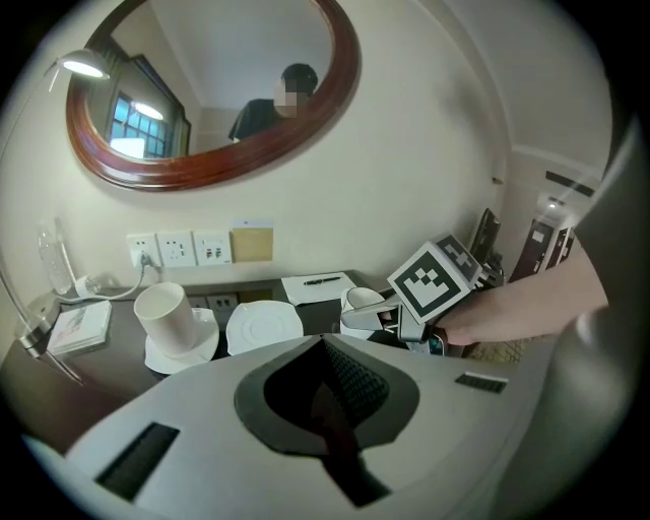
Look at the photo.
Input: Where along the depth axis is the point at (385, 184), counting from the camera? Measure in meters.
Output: 0.470 metres
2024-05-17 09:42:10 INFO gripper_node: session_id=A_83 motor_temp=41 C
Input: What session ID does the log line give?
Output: The session ID in the log line is A_83.
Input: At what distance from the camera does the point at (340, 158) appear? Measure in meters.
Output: 0.376 metres
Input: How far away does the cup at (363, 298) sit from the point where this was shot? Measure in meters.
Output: 0.286 metres
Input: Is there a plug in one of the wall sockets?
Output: Yes, a plug with a white cable is in one of the wall sockets.
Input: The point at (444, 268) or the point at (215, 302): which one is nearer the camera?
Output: the point at (444, 268)
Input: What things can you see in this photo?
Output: There is an oval wood-framed mirror, a desk lamp, white cups and saucers, wall sockets, a pen on paper, and an arm beside a cube with black-and-white markers.
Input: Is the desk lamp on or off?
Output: Switched on
